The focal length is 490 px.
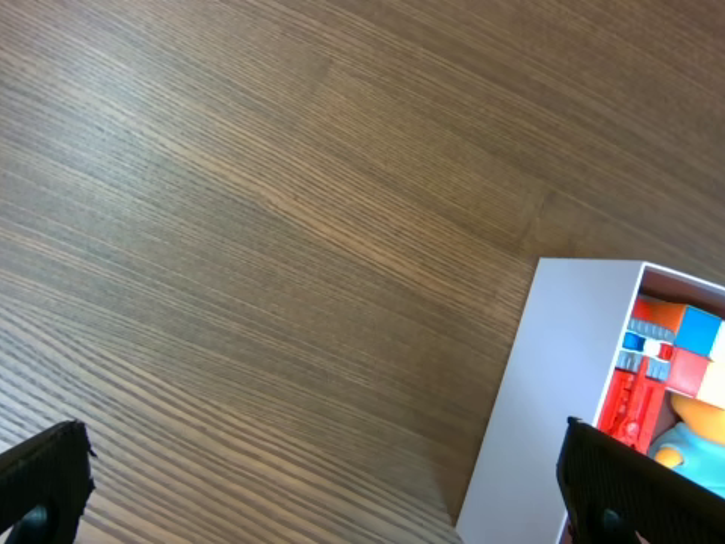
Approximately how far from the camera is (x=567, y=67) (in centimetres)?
33.3

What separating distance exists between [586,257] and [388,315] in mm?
141

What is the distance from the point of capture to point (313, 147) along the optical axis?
302 millimetres

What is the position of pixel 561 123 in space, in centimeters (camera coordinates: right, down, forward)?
(13.0, -9.8, 33.3)

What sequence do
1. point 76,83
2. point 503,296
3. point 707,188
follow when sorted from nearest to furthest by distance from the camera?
1. point 76,83
2. point 503,296
3. point 707,188

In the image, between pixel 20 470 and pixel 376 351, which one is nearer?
pixel 20 470

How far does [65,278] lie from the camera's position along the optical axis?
0.904 ft

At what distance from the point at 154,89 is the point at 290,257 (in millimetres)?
128

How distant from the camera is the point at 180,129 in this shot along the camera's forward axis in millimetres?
286

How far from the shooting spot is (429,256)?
31.8 centimetres

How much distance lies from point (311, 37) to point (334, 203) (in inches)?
4.05

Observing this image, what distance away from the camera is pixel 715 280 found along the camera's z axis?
1.182 ft

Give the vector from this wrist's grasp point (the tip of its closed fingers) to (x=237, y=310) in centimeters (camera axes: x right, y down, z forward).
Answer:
(-6.9, -1.0, 20.1)

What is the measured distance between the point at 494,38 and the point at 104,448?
0.35 metres

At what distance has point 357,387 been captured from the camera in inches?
12.29

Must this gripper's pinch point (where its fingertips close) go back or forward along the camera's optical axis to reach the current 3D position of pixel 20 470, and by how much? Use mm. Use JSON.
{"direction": "back", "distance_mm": 24}

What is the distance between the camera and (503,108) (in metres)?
0.33

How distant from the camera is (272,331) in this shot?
11.83 inches

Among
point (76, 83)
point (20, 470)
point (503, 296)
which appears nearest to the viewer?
point (20, 470)

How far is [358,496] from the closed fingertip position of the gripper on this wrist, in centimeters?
24.6

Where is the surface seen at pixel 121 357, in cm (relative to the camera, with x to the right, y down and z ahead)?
(-14.5, 5.1, 28.3)

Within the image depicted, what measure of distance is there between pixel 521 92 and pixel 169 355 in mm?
279

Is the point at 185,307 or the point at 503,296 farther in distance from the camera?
the point at 503,296

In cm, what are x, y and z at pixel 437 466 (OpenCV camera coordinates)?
(4.8, 12.7, 32.4)

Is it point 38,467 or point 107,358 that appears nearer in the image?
point 38,467

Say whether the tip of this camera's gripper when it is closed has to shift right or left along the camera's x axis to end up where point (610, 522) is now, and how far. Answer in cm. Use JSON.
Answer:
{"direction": "right", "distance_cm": 4.9}

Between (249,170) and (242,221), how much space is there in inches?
1.24
